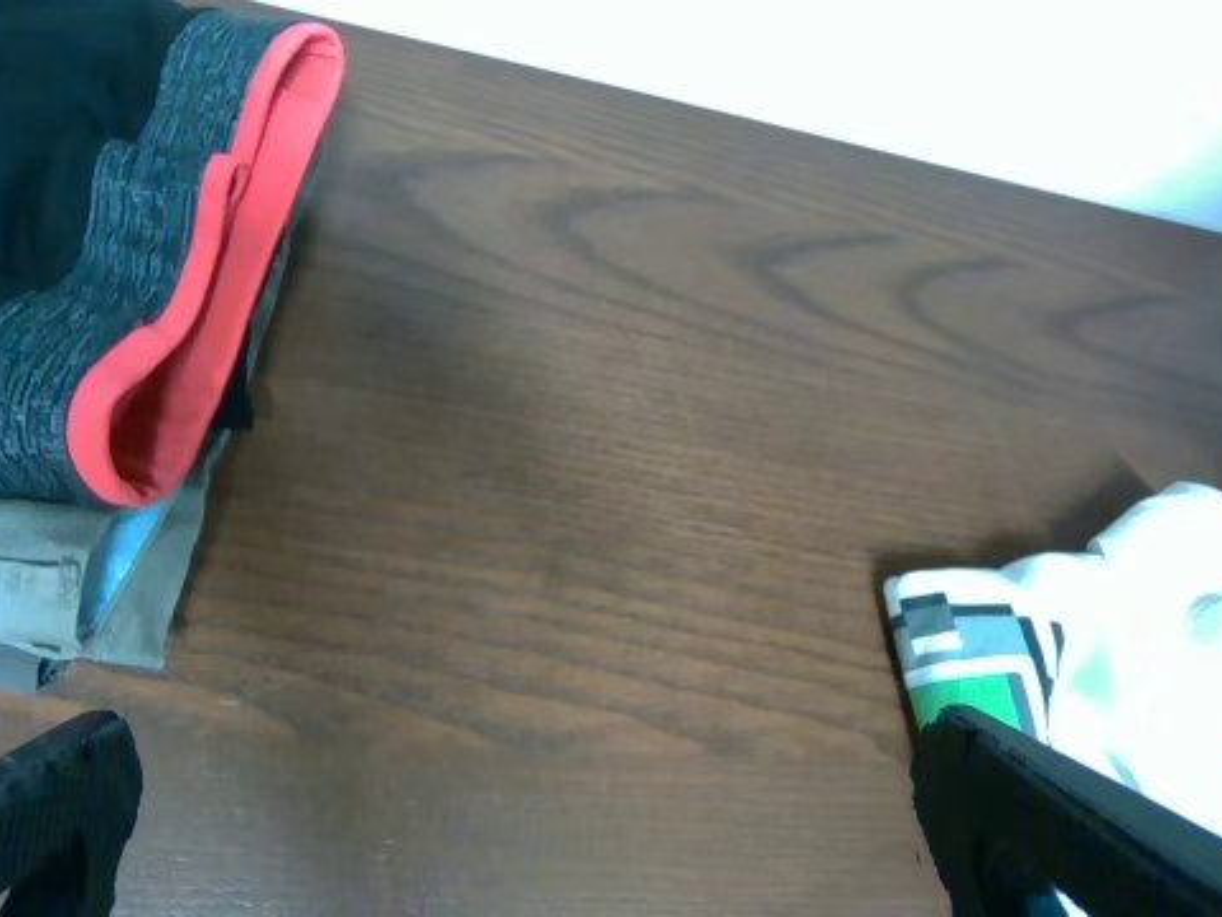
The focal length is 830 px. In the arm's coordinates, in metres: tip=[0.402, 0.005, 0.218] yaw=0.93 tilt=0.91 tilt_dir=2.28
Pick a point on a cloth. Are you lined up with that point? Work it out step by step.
Cloth: at (1144, 648)
Spot straight below the gripper: (356, 802)
Offset right in the image ≈ 0.328 m
Offset up in the image ≈ 0.064 m
Image right, in the arm's axes = (cos(yaw), sin(yaw)) = (cos(0.93), sin(0.93)) = (0.598, 0.802)
Image up, in the arm's axes = (-sin(yaw), cos(yaw)) = (-0.802, 0.598)
Move = offset right × image right + offset up × image up = 0.328 × (0.598, 0.802) + 0.064 × (-0.802, 0.598) = (0.145, 0.301) m
Target = tip + move = (0.402, 0.005) + (0.145, 0.301) = (0.547, 0.306) m
Length of the move = √(0.145² + 0.301²) = 0.334 m
Lined up (within 0.02 m)? 0.334 ≥ 0.02, so no
